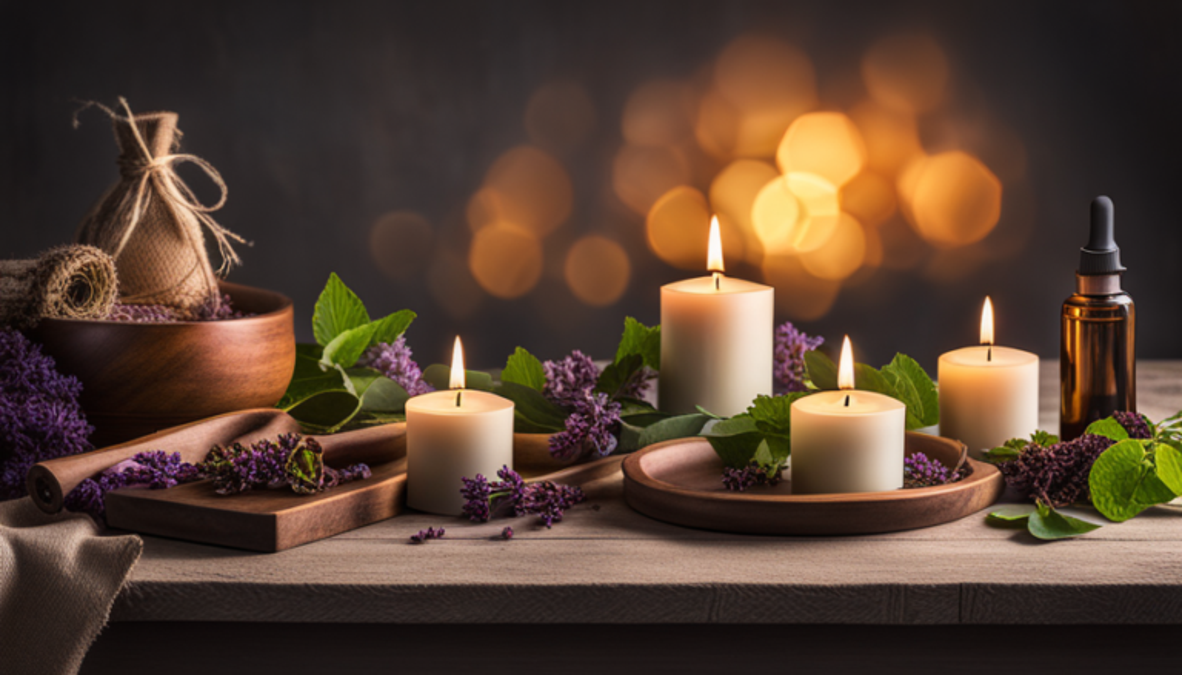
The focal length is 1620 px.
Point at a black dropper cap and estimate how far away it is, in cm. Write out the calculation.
Location: (1101, 242)
Edges: (1096, 275), (1104, 197)
Apparent size = sqrt((1104 - 1096)^2 + (275 - 197)^2) = 78 px
Real size ≈ 3.8 cm
Distance = focal length * real size / apparent size = 1620 * 3.8 / 78 = 78.9 cm
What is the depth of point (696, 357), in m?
0.820
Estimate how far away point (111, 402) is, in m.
0.775
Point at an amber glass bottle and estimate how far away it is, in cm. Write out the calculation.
Location: (1096, 335)
Edges: (1081, 434), (1105, 197)
Apparent size = sqrt((1105 - 1081)^2 + (434 - 197)^2) = 238 px
Real size ≈ 11.5 cm
Distance = focal length * real size / apparent size = 1620 * 11.5 / 238 = 78.3 cm
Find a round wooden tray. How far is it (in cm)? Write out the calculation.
Location: (784, 512)
Edges: (624, 491), (996, 500)
Apparent size = sqrt((996 - 624)^2 + (500 - 491)^2) = 372 px
Real size ≈ 16.1 cm
Distance = focal length * real size / apparent size = 1620 * 16.1 / 372 = 70.1 cm
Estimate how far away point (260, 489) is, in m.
0.712
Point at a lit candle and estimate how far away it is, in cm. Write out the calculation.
Location: (714, 340)
Edges: (708, 409), (717, 219)
Apparent size = sqrt((717 - 708)^2 + (409 - 219)^2) = 190 px
Real size ≈ 9.7 cm
Distance = focal length * real size / apparent size = 1620 * 9.7 / 190 = 82.7 cm
